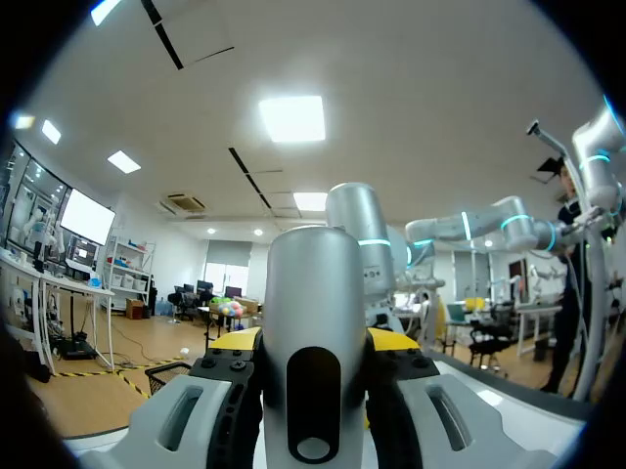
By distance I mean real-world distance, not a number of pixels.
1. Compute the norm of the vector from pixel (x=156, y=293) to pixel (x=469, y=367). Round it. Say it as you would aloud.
Five hundred fifty-six centimetres
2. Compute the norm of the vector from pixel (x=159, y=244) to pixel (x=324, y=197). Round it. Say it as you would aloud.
Four hundred nineteen centimetres
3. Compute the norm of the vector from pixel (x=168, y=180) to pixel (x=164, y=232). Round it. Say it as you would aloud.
Two hundred seventeen centimetres
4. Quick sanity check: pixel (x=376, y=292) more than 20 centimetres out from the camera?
Yep
